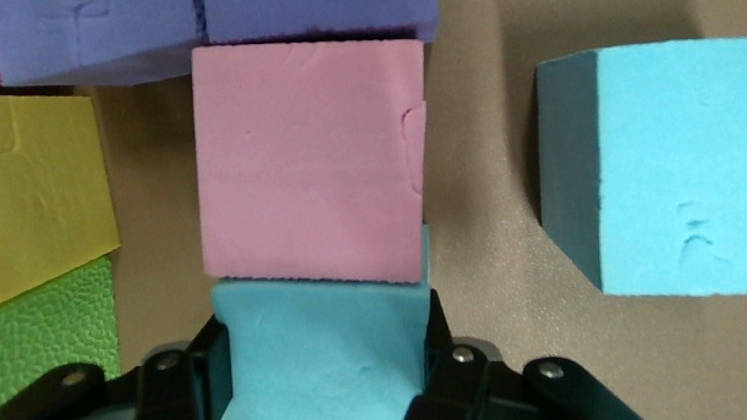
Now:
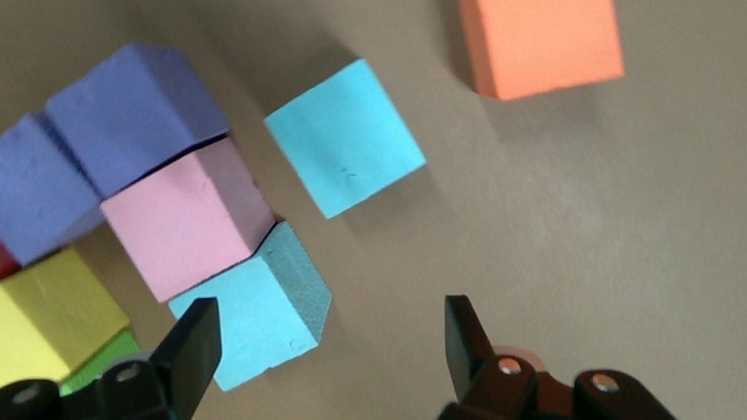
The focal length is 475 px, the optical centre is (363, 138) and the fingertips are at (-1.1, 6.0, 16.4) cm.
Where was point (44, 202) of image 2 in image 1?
out of view
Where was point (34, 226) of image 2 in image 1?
[56, 26]
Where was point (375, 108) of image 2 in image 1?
out of view
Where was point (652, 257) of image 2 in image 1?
out of view
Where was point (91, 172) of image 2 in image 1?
out of view
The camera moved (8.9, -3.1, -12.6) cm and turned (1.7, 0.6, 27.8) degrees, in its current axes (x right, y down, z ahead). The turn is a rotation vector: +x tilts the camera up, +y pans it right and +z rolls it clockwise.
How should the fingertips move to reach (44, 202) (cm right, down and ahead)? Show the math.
In image 1: out of view, so can't triangulate
Estimated depth ≈ 24.9 cm
Right of the camera ≈ -16.9 cm
Down from the camera ≈ 3.4 cm
From the fingertips = (right, down, depth) − fingertips = (-16.9, 3.4, 24.9) − (-1.1, 6.0, 16.4) = (-15.8, -2.6, 8.5) cm
Would the fingertips close on that exact spot? no
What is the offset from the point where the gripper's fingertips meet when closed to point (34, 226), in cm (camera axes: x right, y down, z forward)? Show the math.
In image 1: (56, 26)
Lens distortion: small
Without the rotation = (56, 26) rotated by (-1.7, -0.6, -27.8) degrees = (36, 197)
Parallax in y = 197 − 226 = -29 px
Pixels from centre = 197 − 138 = 59 px
Depth = (focal length × move down − pixels from centre × move ahead) ÷ parallax = (475 × (-3.1) − 59 × (-12.6)) ÷ (-29) = (-1472.5 − (-743.4)) ÷ (-29) = -729.1 ÷ (-29) = 25.1 cm
Right of the camera ≈ -17.6 cm
Down from the camera ≈ 4.7 cm
From the fingertips = (right, down, depth) − fingertips = (-17.6, 4.7, 25.1) − (-1.1, 6.0, 16.4) = (-16.5, -1.3, 8.7) cm
Would the fingertips close on that exact spot? no
